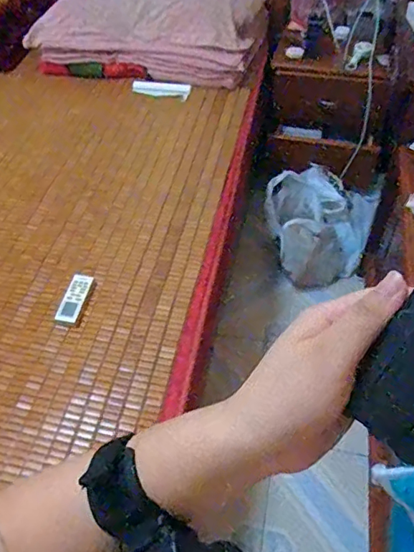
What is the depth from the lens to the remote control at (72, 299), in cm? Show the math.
Opposite edges: (85, 274), (62, 324)
Physical span across the view ≈ 11.6 cm
Span in pixels = sqrt((85 - 62)^2 + (324 - 274)^2) = 55 px
Focal length ≈ 500 px
Depth = focal length * physical span / span in pixels = 500 * 11.6 / 55 = 105.5 cm
